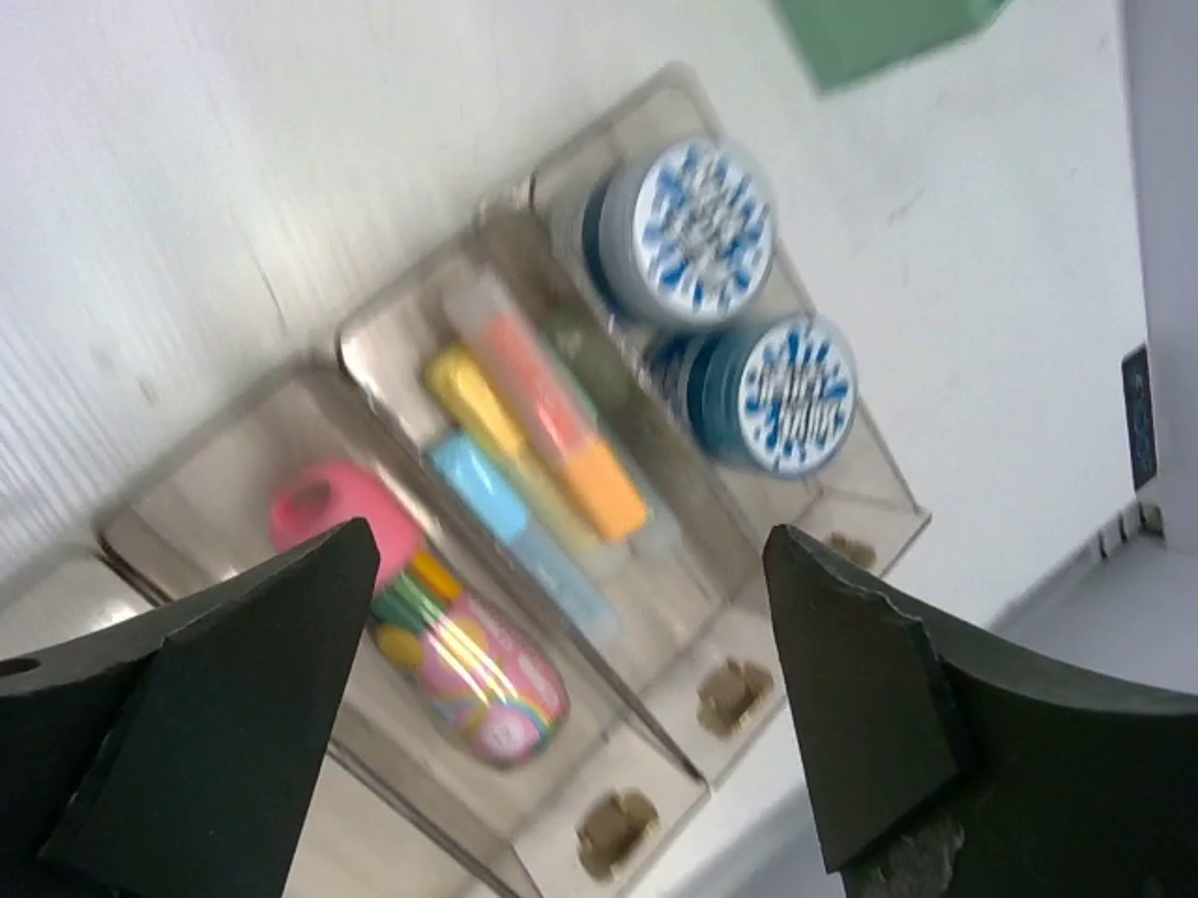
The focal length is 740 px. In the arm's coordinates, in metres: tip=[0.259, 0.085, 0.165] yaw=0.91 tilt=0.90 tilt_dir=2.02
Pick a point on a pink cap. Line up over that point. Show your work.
Pink cap: pixel (334, 494)
Going straight down, the gripper lands at: (388, 462)
Error right in the picture ≈ -0.026 m
Error up in the picture ≈ -0.005 m
Picture right, in the arm's axes = (cos(yaw), sin(yaw)) = (cos(0.91), sin(0.91)) = (0.614, 0.790)
Picture up, in the arm's axes = (-sin(yaw), cos(yaw)) = (-0.790, 0.614)
Move = error right × picture right + error up × picture up = -0.026 × (0.614, 0.790) + (-0.005) × (-0.790, 0.614) = (-0.012, -0.024) m
Goal = tip + move = (0.259, 0.085) + (-0.012, -0.024) = (0.247, 0.061) m
Length of the move = √((-0.012)² + (-0.024)²) = 0.027 m
Already lined up (within 0.02 m)? 0.027 ≥ 0.02, so no
